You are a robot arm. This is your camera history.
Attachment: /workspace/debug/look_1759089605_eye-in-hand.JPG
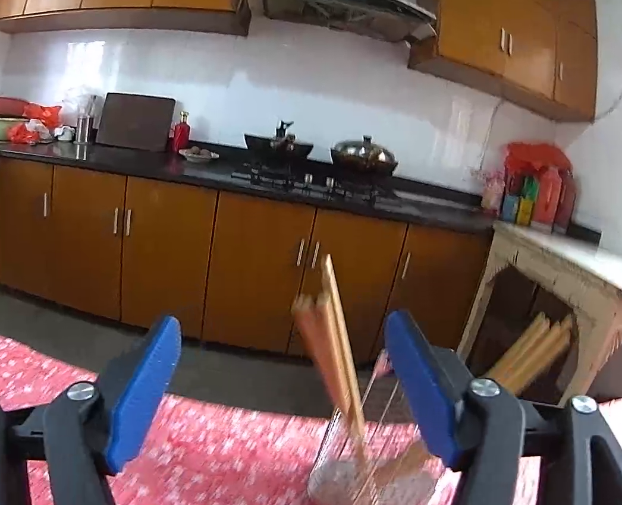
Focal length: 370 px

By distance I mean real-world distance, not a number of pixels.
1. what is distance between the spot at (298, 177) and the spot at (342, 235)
about 35 centimeters
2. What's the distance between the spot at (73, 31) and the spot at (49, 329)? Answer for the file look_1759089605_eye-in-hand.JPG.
about 168 centimeters
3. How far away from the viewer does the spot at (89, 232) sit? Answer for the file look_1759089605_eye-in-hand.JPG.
about 133 centimeters
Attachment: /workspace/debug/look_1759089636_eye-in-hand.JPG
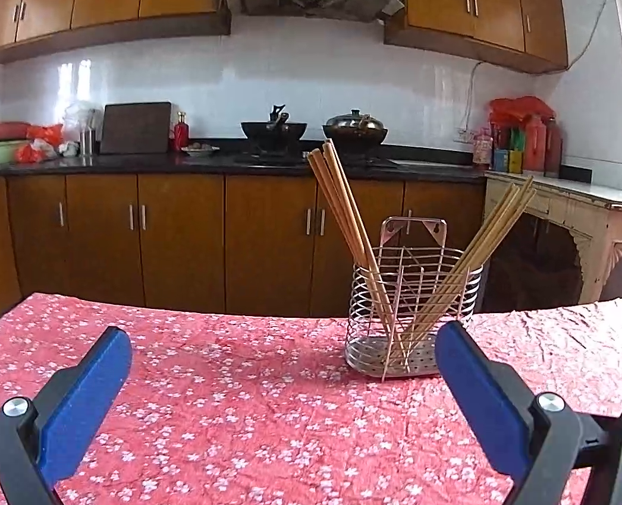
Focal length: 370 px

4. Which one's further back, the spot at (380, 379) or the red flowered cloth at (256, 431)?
the spot at (380, 379)
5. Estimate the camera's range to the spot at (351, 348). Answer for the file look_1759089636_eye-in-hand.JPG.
about 43 centimeters
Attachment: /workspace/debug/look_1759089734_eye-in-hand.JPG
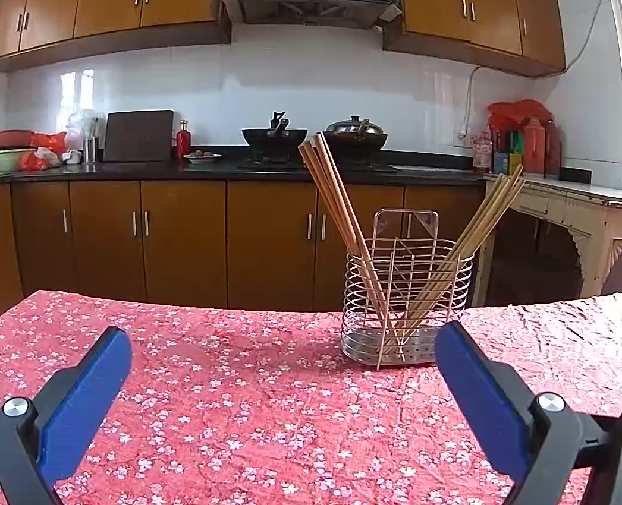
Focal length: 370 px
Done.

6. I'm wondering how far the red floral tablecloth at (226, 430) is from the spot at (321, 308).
about 137 centimeters
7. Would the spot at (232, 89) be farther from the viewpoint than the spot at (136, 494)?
yes
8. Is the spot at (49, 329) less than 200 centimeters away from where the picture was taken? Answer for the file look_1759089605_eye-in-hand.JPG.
yes
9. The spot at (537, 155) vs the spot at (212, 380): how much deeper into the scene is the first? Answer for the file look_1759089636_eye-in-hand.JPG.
about 134 centimeters
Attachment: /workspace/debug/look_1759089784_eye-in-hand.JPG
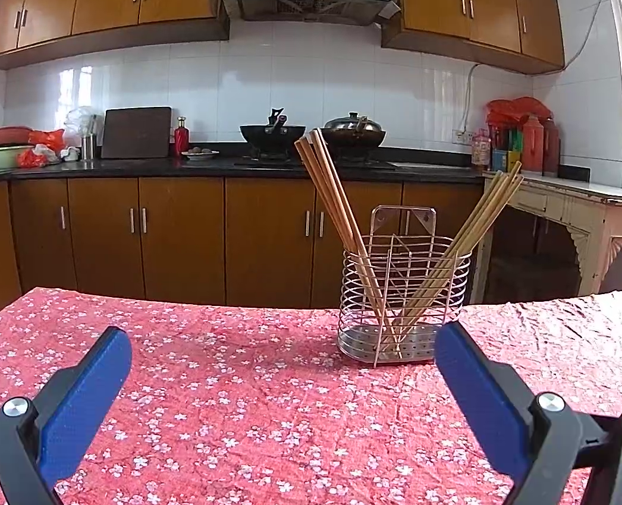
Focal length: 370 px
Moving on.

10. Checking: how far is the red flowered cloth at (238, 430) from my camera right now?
about 29 centimeters
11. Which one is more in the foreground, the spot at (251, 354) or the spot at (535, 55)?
the spot at (251, 354)
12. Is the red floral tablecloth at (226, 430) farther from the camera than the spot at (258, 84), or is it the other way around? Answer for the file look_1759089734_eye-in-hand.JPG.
the spot at (258, 84)
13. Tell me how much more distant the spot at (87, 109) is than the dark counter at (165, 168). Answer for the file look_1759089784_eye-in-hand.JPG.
about 35 centimeters
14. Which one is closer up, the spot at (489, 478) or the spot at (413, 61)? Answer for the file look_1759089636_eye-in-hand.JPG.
the spot at (489, 478)
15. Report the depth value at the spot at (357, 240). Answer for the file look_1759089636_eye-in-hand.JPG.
about 35 centimeters
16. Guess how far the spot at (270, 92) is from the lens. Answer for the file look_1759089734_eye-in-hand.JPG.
about 188 centimeters
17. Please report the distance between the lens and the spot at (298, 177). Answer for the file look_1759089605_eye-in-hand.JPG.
about 157 centimeters
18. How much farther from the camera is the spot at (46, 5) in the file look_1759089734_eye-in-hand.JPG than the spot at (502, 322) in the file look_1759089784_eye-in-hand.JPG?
77 centimeters
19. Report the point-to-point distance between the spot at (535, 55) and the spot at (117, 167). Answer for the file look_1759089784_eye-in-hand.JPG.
about 229 centimeters
